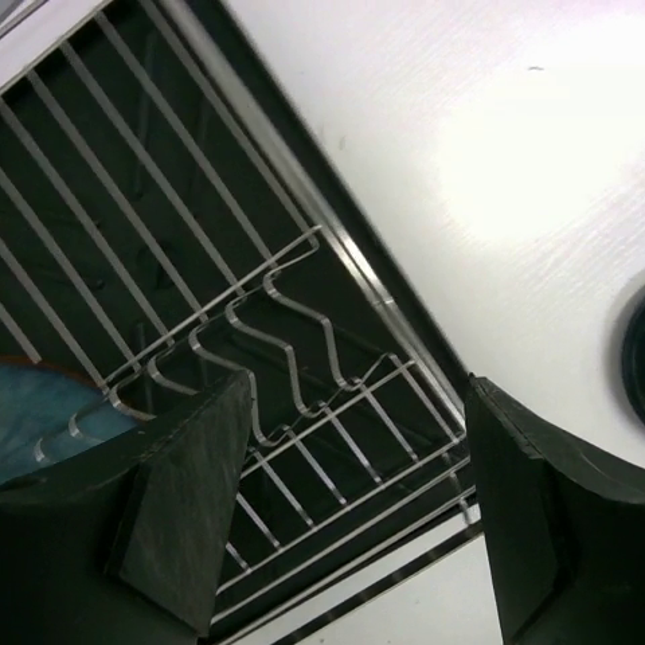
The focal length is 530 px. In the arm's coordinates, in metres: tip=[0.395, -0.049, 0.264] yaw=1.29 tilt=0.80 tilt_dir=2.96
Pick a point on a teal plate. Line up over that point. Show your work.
Teal plate: pixel (12, 418)
Where the gripper would land: (401, 328)
Offset right in the image ~ -0.224 m
Offset up in the image ~ -0.047 m
Image right, in the arm's axes = (cos(yaw), sin(yaw)) = (cos(1.29), sin(1.29)) = (0.277, 0.961)
Image up, in the arm's axes = (-sin(yaw), cos(yaw)) = (-0.961, 0.277)
Move = offset right * image right + offset up * image up = -0.224 * (0.277, 0.961) + (-0.047) * (-0.961, 0.277) = (-0.017, -0.228) m
New position = tip + move = (0.395, -0.049) + (-0.017, -0.228) = (0.378, -0.277) m
Distance to move = sqrt((-0.017)**2 + (-0.228)**2) = 0.229 m
Lined up before moving (within 0.02 m)? 0.229 >= 0.02, so no
